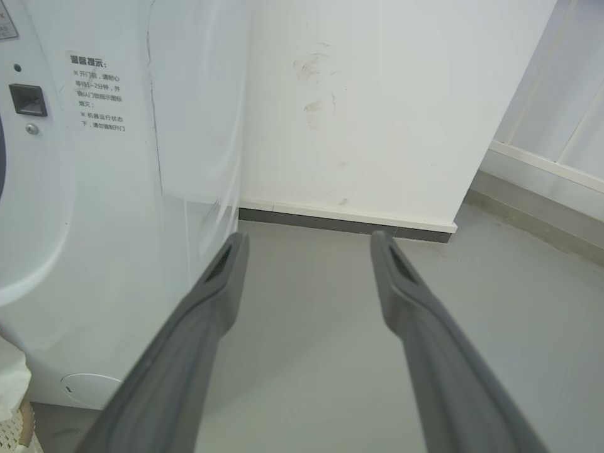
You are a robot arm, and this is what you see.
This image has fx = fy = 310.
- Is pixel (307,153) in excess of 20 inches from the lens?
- Yep.
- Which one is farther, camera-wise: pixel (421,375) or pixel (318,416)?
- Pixel (318,416).
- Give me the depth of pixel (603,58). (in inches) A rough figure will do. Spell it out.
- Forty-two inches.
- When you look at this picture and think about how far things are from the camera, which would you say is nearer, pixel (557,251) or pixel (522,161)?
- Pixel (557,251).
